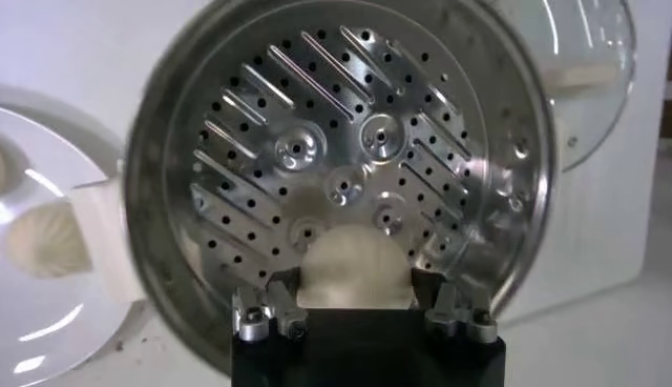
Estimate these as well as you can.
is the surface at 609,190 closer than 25 cm to the camera
Format: JSON
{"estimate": false}
Could you estimate how far the surface at 168,90 is from the camera, in cm? Format: JSON
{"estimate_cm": 19.5}
Check: the surface at 170,150 nearer than 10 cm to camera? Format: JSON
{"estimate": false}
Depth check: is the surface at 85,23 in front of the surface at 286,238 from the camera's point of view? Format: JSON
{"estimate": false}
Depth comparison between the surface at 291,322 and the surface at 165,320: which is farther? Format: JSON
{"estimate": "surface at 165,320"}
how far is the surface at 85,23 from the surface at 165,320 in real life
[cm] Format: JSON
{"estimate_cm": 31.6}
dist the surface at 170,150 to the surface at 291,322, in cm? Format: JSON
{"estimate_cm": 15.8}
